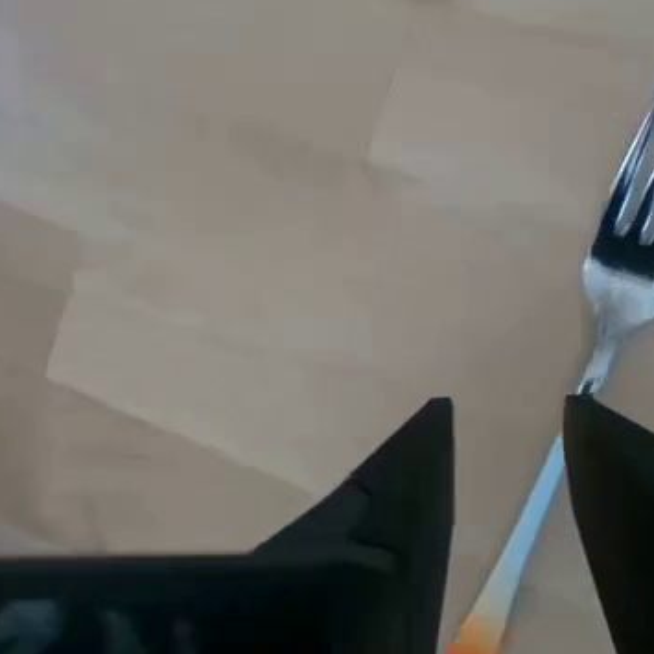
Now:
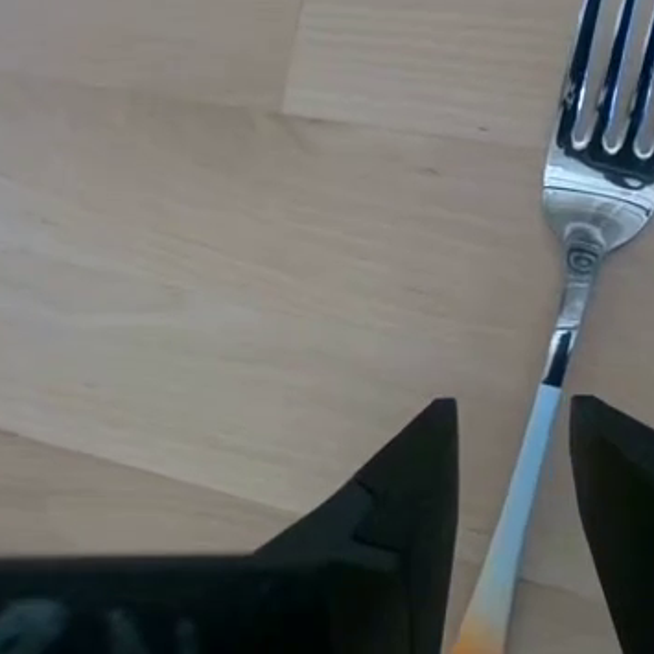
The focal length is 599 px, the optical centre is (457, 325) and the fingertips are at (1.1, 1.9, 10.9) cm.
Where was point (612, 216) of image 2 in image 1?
[639, 299]
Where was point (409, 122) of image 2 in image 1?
[478, 188]
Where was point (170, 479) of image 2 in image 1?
[232, 462]
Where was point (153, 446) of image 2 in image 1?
[221, 432]
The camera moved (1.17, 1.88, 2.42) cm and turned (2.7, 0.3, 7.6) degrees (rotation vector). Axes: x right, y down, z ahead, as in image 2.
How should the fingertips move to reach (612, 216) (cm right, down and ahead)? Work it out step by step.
Same point in image 1: (639, 299)
Lens distortion: small
Corrected for the turn = (639, 299) rotated by (-2.7, -0.3, -7.6) degrees = (632, 304)
Parallax in y = 304 − 216 = 88 px
Pixels from centre = 304 − 325 = -21 px
Depth = (focal length × move down − pixels from centre × move ahead) / parallax = (599 × 1.88 − (-21) × 2.42) / 88 = (1126.12 − (-50.82)) / 88 = 1176.94 / 88 = 13.4 cm
Right of the camera = (x − centre x) × depth / focal length = (612 − 457) × 13.4 / 599 = 3.5 cm
Down from the camera = (y − centre y) × depth / focal length = (216 − 325) × 13.4 / 599 = -2.4 cm
From the fingertips = (right, down, depth) − fingertips = (3.5, -2.4, 13.4) − (1.1, 1.9, 10.9) = (2.4, -4.3, 2.5) cm
Would closing now pinch that exact spot? no
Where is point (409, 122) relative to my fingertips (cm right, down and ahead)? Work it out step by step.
Same point in image 1: (478, 188)
Lens distortion: small
Corrected for the turn = (478, 188) rotated by (-2.7, -0.3, -7.6) degrees = (458, 216)
Parallax in y = 216 − 122 = 94 px
Pixels from centre = 216 − 325 = -109 px
Depth = (focal length × move down − pixels from centre × move ahead) / parallax = (599 × 1.88 − (-109) × 2.42) / 94 = (1126.12 − (-263.78)) / 94 = 1389.9 / 94 = 14.8 cm
Right of the camera = (x − centre x) × depth / focal length = (409 − 457) × 14.8 / 599 = -1.2 cm
Down from the camera = (y − centre y) × depth / focal length = (122 − 325) × 14.8 / 599 = -5.0 cm
From the fingertips = (right, down, depth) − fingertips = (-1.2, -5.0, 14.8) − (1.1, 1.9, 10.9) = (-2.3, -6.9, 3.9) cm
Would closing now pinch that exact spot? no
